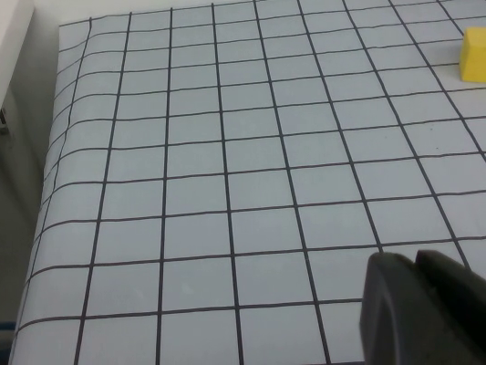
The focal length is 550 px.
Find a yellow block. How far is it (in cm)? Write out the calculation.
Position in the image: (470, 49)
Edges: (472, 27), (472, 81)
Size in pixels = 81 − 27 = 54 px
Real size ≈ 5.3 cm
Depth = focal length × real size ÷ size in pixels = 550 × 5.3 ÷ 54 = 54.0 cm
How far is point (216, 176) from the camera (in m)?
0.492
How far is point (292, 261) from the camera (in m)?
0.413
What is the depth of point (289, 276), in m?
0.403
